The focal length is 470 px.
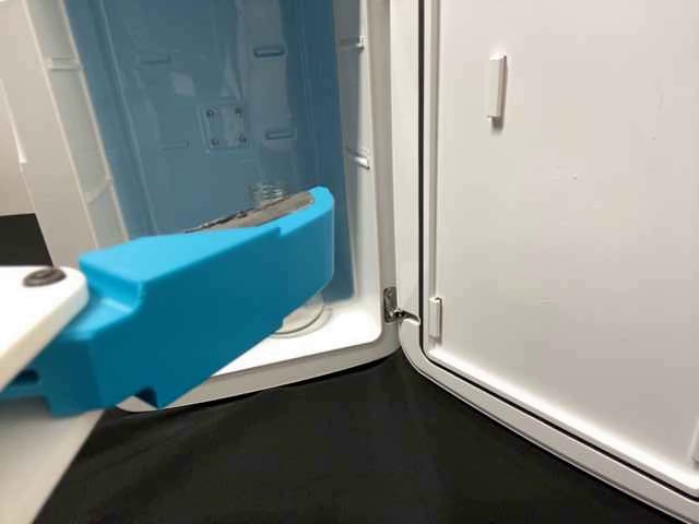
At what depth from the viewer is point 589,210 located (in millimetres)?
266

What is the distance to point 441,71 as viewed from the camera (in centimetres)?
31.3

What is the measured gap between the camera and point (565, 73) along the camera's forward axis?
0.836 feet

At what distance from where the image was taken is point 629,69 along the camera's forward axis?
23.2 cm

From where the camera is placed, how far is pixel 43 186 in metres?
0.319

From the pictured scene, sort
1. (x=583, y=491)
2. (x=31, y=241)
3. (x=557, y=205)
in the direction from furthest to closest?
(x=31, y=241)
(x=583, y=491)
(x=557, y=205)

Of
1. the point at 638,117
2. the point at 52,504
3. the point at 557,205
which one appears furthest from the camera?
the point at 52,504

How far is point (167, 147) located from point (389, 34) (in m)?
0.282

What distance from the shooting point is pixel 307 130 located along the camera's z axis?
21.13 inches

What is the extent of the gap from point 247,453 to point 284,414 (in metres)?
0.045

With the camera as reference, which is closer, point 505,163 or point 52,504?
point 505,163

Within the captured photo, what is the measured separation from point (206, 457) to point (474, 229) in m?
0.260

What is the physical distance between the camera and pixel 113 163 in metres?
0.436

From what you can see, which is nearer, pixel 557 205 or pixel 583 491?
pixel 557 205

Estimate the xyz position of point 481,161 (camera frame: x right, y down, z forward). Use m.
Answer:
(0.088, -0.066, 0.310)

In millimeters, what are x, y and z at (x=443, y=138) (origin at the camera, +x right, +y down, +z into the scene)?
(68, -86, 327)

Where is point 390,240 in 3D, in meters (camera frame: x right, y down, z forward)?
(0.038, -0.018, 0.394)

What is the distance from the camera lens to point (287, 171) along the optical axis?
55.4 centimetres

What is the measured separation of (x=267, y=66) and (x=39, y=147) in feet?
0.858

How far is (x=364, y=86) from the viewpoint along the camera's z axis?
357mm

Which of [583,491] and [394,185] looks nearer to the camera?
[583,491]

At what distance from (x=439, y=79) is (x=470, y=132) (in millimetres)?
42

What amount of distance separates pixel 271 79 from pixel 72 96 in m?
0.220
